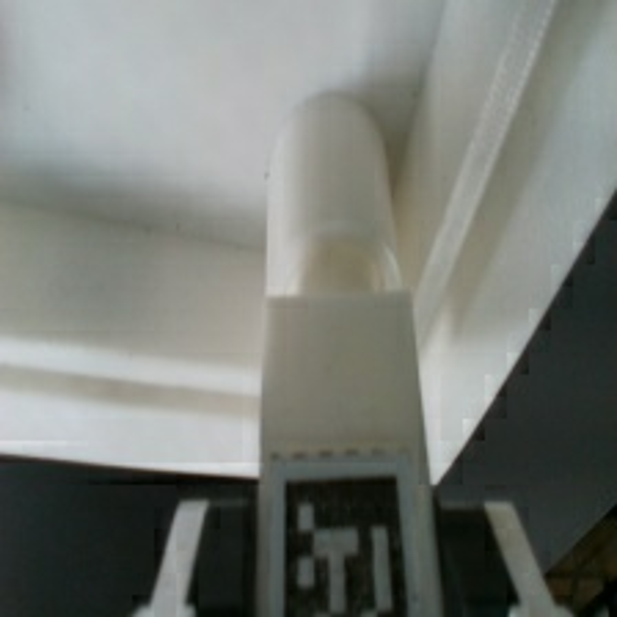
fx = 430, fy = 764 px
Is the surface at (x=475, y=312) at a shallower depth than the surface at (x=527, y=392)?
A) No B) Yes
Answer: B
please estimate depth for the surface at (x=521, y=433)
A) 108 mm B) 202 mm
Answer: B
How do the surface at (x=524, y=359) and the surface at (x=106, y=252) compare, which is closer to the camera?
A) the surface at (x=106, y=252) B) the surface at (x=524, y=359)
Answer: A
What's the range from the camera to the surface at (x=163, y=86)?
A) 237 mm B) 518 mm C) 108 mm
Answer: C
